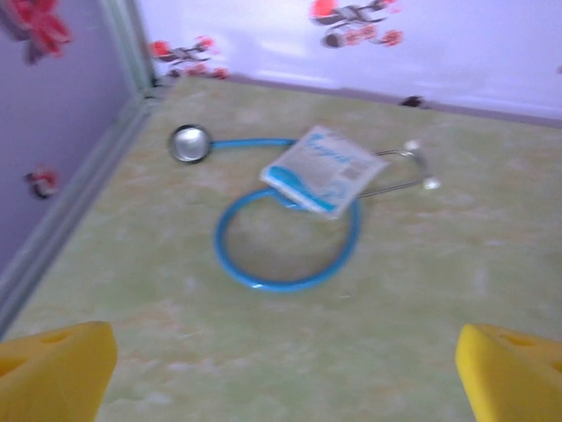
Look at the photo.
Compare the depth of the point at (262, 180) and the point at (135, 321); which is closer to the camera?
Answer:
the point at (135, 321)
What's the straight distance from the point at (56, 403) over to the point at (368, 202) (inches)?
Answer:
about 13.3 in
Tell me if the point at (477, 93) is farther away than the point at (423, 262). Yes or no?
Answer:
yes
